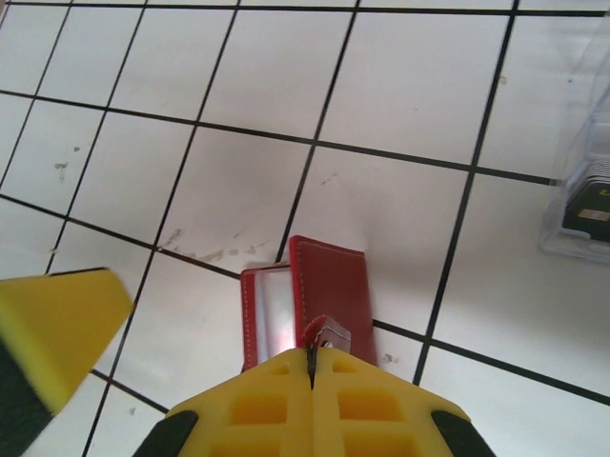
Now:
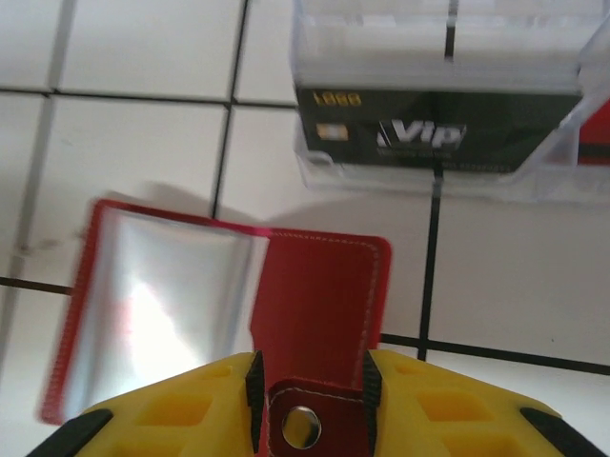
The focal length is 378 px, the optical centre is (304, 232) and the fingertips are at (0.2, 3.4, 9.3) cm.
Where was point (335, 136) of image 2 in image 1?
[593, 217]
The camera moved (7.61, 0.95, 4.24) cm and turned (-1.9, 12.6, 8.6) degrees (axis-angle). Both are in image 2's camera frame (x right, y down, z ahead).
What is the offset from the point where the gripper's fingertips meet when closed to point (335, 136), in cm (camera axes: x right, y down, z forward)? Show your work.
Same point in image 1: (593, 217)
Lens distortion: small
Corrected for the turn = (593, 217) rotated by (1.9, -12.6, -8.6) degrees = (474, 175)
Disparity in x = 474 - 335 = 139 px
Pixels from centre = 474 - 304 = 170 px
Depth = (focal length · move right - pixels from centre · move ahead) / disparity = (378 · 7.61 - 170 · 4.24) / 139 = (2876.58 - 720.8) / 139 = 2155.78 / 139 = 15.5 cm
Right of the camera = (x - centre x) · depth / focal length = (335 - 304) · 15.5 / 378 = 1.3 cm
Down from the camera = (y - centre y) · depth / focal length = (136 - 232) · 15.5 / 378 = -3.9 cm
From the fingertips = (right, down, depth) - fingertips = (1.3, -3.9, 15.5) - (0.2, 3.4, 9.3) = (1.1, -7.3, 6.2) cm
Between the fingers? no
